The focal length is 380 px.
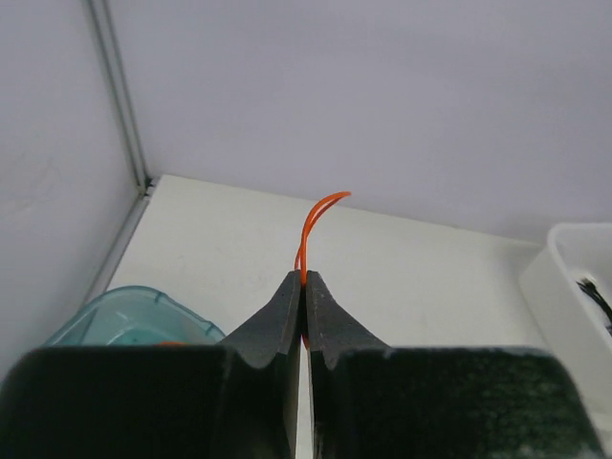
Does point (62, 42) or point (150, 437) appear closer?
point (150, 437)

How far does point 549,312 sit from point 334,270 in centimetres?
42.6

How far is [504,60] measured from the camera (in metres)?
0.582

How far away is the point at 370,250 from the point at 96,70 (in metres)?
0.605

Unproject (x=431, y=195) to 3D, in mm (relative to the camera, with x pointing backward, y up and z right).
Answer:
(-824, 88, 272)

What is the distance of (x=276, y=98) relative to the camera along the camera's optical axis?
671 mm

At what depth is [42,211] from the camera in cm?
54.1

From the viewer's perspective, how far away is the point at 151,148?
0.790m

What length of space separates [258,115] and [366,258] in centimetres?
36.3

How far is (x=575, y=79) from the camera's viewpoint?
1.952ft

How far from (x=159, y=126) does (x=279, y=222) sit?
31.0 cm

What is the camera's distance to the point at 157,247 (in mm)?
732

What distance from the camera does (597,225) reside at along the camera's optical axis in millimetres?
769

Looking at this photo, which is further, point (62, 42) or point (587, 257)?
point (587, 257)

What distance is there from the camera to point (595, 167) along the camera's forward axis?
2.378 ft

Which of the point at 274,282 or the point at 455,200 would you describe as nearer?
the point at 274,282

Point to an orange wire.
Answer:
[307, 228]

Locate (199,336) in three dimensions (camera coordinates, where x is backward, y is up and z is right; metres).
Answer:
(-0.587, -0.158, -0.171)
